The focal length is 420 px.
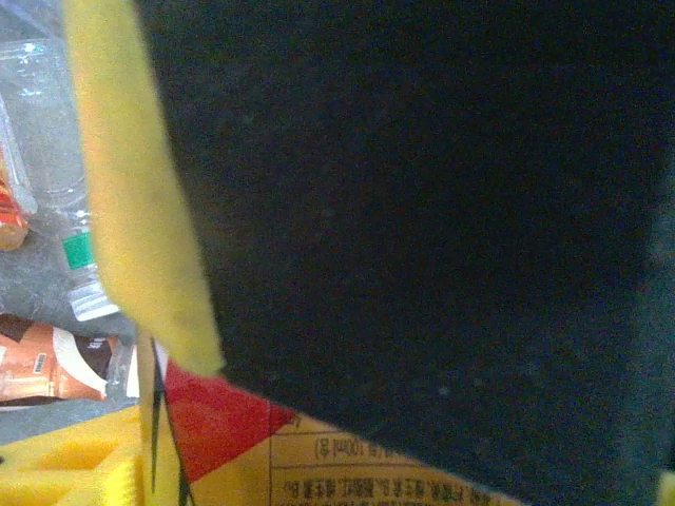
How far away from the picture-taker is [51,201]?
23.4 cm

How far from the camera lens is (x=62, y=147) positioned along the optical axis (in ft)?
0.776

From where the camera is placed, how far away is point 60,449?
6.9cm

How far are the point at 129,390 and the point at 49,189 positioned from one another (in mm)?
127

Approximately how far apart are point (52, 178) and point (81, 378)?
115mm

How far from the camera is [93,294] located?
0.237 m

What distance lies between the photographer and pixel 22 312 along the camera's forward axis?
0.866 feet

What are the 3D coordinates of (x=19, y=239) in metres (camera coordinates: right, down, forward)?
(-0.195, -0.009, 0.255)

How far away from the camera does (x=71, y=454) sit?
0.231ft

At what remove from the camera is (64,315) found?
0.269m

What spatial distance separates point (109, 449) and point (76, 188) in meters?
0.210

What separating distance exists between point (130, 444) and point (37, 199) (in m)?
0.221

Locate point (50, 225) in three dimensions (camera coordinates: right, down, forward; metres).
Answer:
(-0.164, -0.017, 0.239)

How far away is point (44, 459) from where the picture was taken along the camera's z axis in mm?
66

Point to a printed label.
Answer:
(369, 468)
